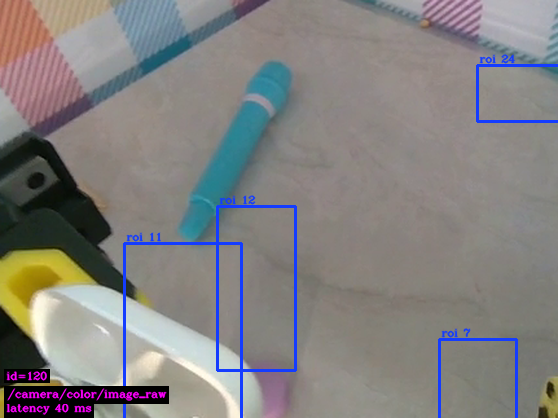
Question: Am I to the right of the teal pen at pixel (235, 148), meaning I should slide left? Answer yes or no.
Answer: yes

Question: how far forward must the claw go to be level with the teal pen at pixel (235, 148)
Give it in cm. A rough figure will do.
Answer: roughly 42 centimetres

